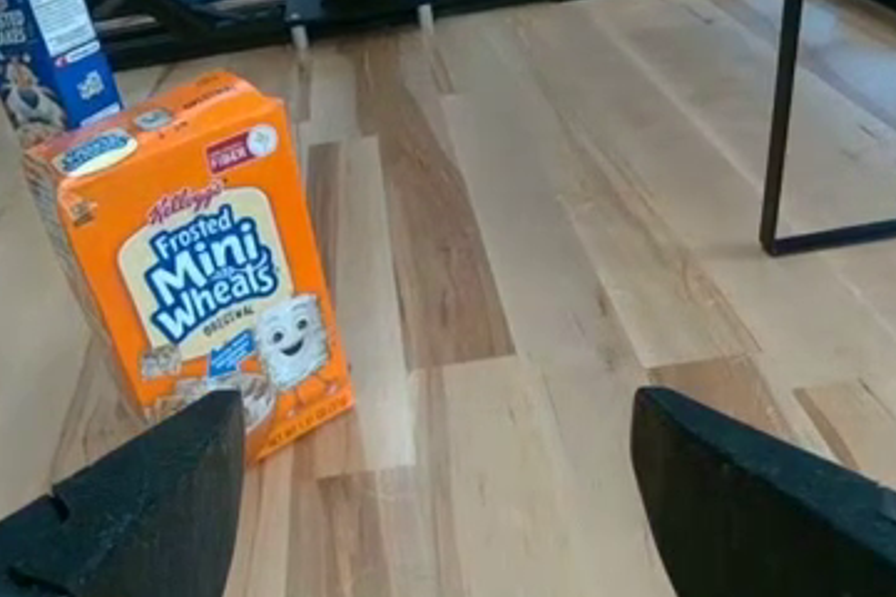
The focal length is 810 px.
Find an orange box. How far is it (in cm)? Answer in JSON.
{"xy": [170, 202], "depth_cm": 23.6}
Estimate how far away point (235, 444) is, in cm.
10.0
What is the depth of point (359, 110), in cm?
55.0
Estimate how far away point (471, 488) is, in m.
0.268
